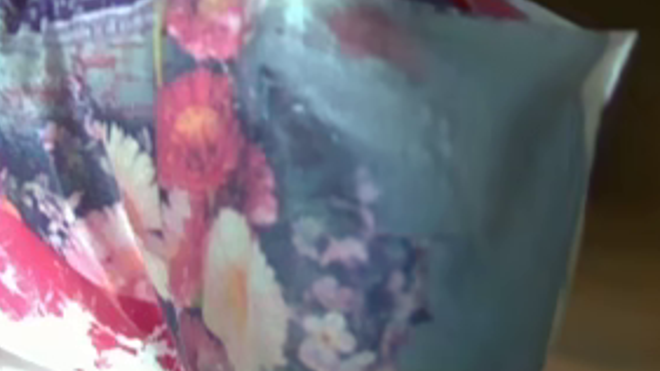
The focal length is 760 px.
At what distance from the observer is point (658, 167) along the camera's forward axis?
0.231 m

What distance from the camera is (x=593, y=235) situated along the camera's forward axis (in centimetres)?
23.3

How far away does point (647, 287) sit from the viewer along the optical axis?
8.99 inches

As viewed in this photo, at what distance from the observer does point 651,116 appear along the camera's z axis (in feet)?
0.764

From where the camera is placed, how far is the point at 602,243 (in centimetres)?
23.3
